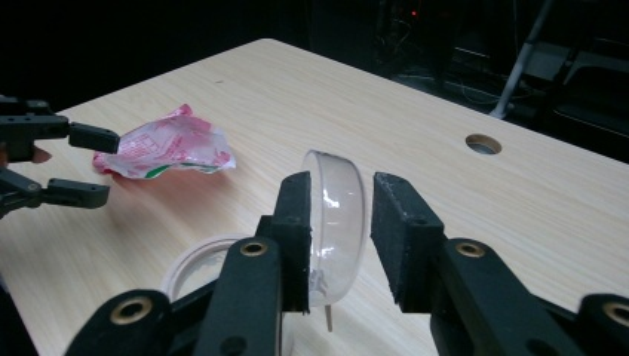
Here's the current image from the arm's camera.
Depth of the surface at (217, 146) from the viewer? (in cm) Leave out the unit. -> 39.9
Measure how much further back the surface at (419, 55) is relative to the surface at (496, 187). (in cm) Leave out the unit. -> 158.4
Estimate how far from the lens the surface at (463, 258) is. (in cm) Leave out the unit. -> 6.6
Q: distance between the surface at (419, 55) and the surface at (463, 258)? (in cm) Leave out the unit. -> 215.4
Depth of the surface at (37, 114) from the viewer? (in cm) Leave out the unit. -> 28.4
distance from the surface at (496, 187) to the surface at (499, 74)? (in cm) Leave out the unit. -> 180.1
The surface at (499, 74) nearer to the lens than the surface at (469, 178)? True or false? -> false
